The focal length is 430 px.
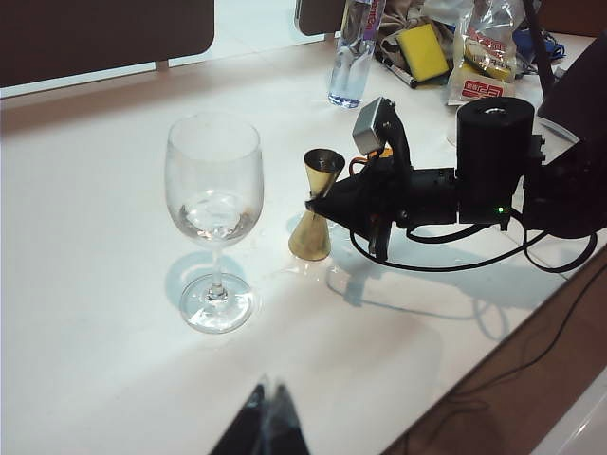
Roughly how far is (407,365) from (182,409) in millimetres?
212

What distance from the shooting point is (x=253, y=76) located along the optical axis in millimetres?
812

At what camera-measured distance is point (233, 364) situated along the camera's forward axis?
0.400m

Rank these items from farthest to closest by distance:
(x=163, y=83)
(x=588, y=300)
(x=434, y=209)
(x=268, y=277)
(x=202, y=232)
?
(x=588, y=300) → (x=163, y=83) → (x=268, y=277) → (x=434, y=209) → (x=202, y=232)

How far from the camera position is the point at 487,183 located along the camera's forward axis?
38.2cm

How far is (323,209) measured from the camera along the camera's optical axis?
0.452 metres

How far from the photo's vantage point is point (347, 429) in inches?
14.66

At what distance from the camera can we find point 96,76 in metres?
0.729

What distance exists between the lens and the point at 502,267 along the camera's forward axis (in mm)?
540

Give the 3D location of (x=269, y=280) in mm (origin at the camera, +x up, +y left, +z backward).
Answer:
(-57, 46, -475)

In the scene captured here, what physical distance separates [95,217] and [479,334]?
452mm

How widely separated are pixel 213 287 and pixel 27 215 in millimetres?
245

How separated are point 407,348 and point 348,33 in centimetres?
50.6

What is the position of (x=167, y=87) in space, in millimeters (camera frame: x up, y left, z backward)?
(240, 246, -737)

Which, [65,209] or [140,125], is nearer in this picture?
[65,209]

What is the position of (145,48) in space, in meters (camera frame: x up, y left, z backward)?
(0.296, 0.273, -0.712)

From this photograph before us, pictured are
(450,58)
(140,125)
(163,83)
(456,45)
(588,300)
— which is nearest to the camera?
(140,125)

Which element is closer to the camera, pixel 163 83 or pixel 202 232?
pixel 202 232

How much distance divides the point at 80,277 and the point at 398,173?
0.338 meters

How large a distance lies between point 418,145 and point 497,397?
853 millimetres

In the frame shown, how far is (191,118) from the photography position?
32.1cm

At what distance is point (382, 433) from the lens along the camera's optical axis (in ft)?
1.229

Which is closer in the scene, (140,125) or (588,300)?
(140,125)
